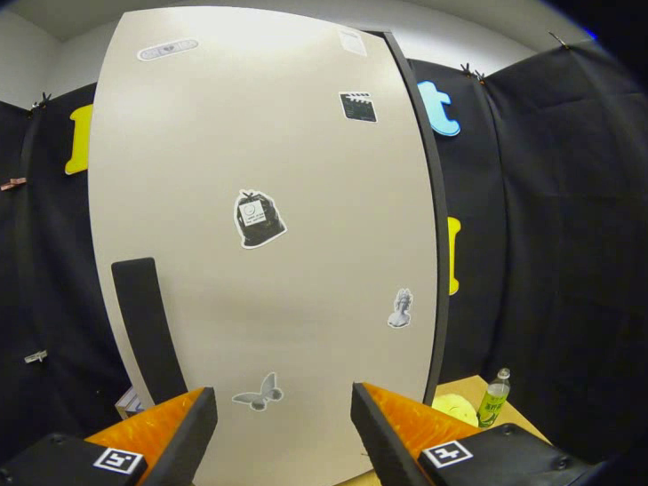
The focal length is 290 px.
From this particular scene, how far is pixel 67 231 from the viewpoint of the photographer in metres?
0.64

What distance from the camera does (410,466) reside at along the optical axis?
6.8 centimetres

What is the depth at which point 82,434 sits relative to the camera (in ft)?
1.78

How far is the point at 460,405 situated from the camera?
1.894 ft

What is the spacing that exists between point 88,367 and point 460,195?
148.2 cm

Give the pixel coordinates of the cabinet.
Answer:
(266, 229)

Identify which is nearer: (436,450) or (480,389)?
(436,450)

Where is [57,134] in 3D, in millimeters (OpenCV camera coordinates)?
(-901, -483, 625)

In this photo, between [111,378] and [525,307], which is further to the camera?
[525,307]

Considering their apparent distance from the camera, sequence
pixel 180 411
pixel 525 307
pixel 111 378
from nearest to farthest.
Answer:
pixel 180 411, pixel 111 378, pixel 525 307

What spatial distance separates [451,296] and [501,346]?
1.374ft

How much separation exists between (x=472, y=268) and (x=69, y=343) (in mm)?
1485

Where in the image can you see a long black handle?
(148, 327)

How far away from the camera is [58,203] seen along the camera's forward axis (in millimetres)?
635

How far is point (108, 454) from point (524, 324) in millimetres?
1317

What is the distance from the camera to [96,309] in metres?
0.65

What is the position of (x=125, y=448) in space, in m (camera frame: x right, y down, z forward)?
(-0.072, 0.088, 0.062)

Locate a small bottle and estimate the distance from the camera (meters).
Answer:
[493,398], 0.531 meters

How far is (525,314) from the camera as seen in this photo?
3.123 ft

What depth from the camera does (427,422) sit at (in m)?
0.10
